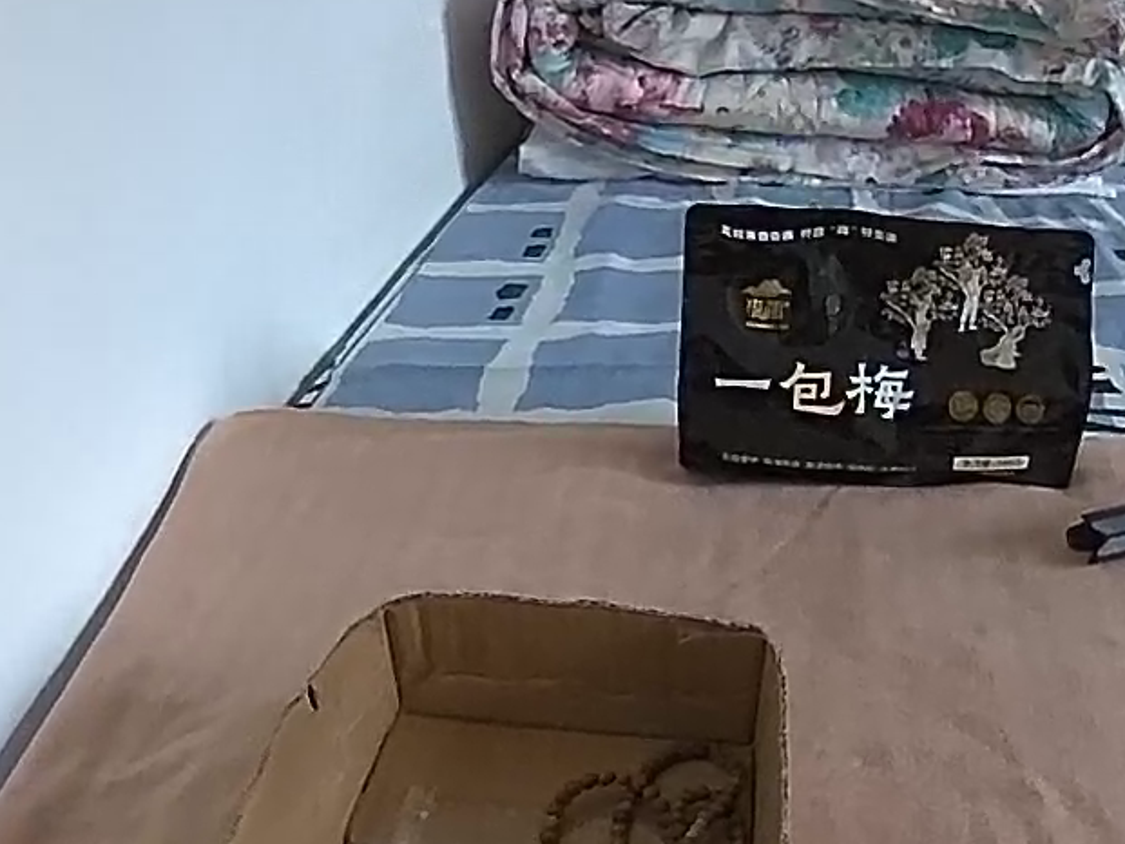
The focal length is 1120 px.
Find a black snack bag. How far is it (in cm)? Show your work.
Location: (845, 343)
Opposite edges: (876, 481), (894, 216)
Apparent size = sqrt((894 - 876)^2 + (481 - 216)^2) = 266 px
Real size ≈ 15.0 cm
Distance = focal length * real size / apparent size = 1120 * 15.0 / 266 = 63.2 cm
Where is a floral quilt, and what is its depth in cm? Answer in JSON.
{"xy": [816, 33], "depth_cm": 110.3}
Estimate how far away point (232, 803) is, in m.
0.434
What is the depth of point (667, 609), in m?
0.547
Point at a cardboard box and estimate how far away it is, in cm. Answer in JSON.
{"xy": [412, 768], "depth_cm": 44.7}
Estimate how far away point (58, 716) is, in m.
0.469
